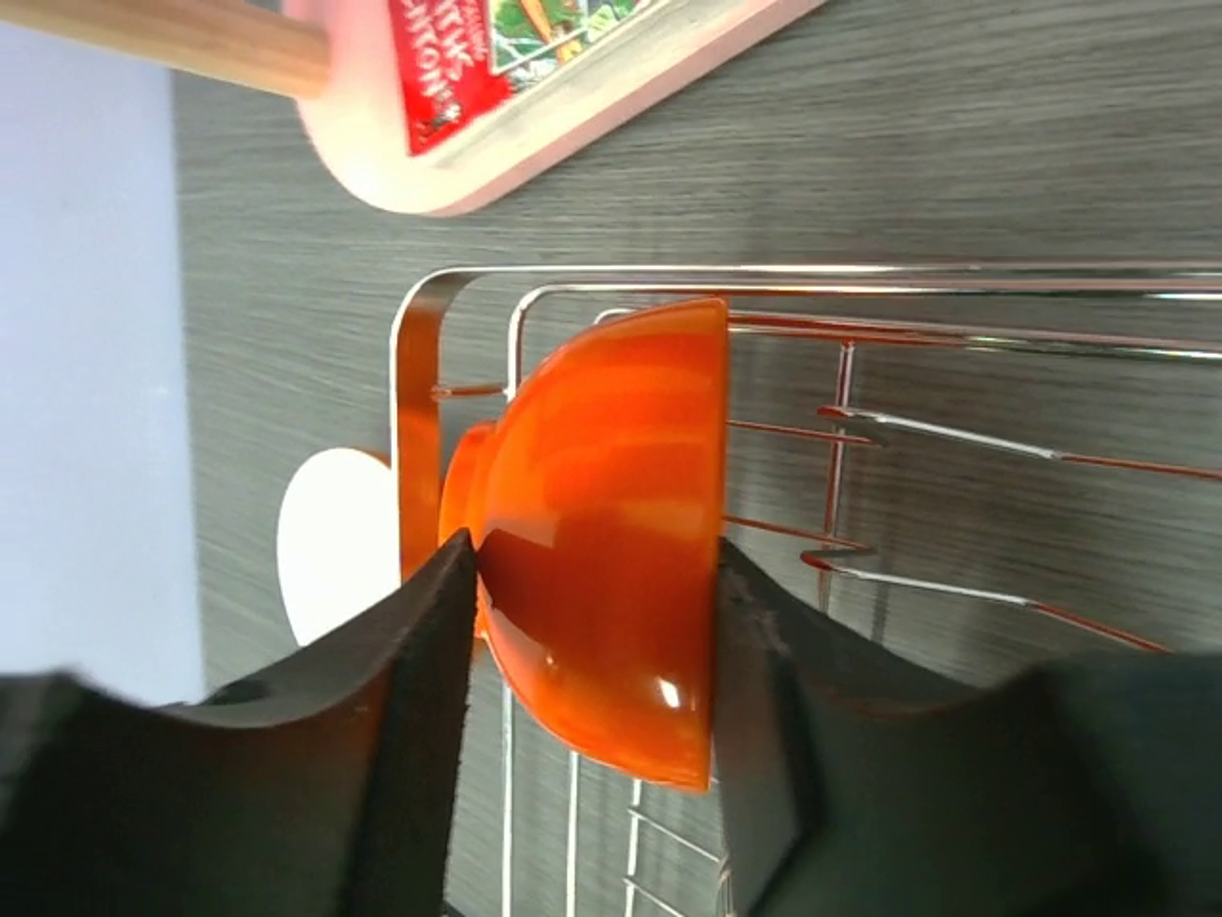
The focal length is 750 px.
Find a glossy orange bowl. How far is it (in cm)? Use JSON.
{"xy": [611, 480], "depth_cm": 13.4}
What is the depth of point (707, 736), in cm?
13.0
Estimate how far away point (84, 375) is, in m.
0.458
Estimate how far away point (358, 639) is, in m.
0.094
